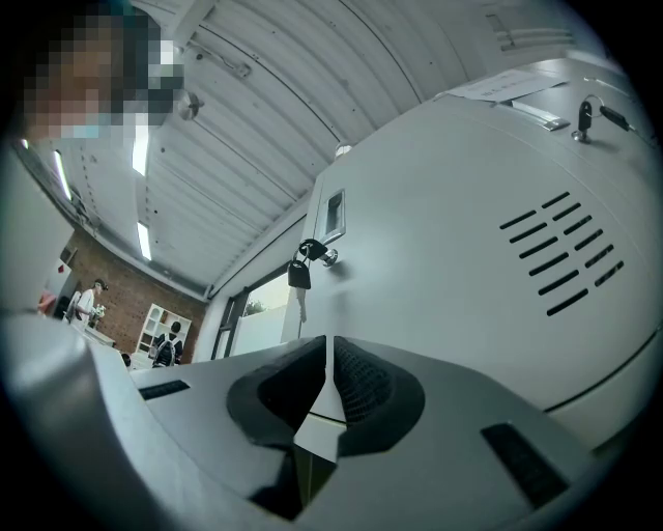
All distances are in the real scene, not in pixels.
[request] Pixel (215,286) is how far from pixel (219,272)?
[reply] 631 millimetres.
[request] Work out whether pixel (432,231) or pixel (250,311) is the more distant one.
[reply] Pixel (250,311).
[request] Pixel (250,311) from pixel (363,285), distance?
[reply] 2553 millimetres.
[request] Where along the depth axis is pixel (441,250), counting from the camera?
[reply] 89 millimetres.
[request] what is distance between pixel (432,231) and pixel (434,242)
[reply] 9 millimetres.
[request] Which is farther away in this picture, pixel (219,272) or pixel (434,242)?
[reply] Pixel (219,272).
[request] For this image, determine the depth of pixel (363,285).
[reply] 120 millimetres.
